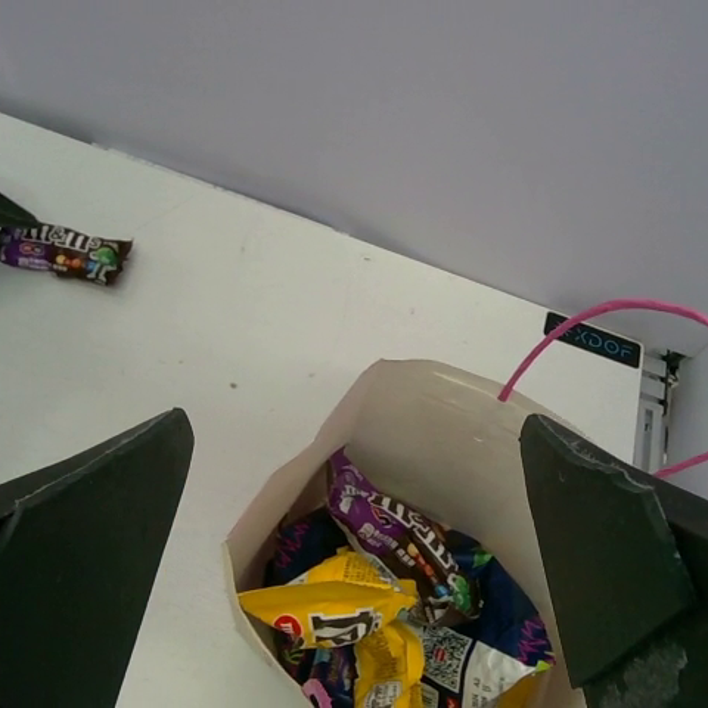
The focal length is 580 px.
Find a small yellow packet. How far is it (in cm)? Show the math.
Pixel: (390, 657)
Edges: (357, 664), (424, 664)
Apparent span = 424 - 357 = 67 px
Actual span ~ 4.0 cm
Distance = focal length * actual span / apparent span = 580 * 4.0 / 67 = 34.6 cm
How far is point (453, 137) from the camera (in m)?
0.514
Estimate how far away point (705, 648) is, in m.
0.068
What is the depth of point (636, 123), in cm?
45.0
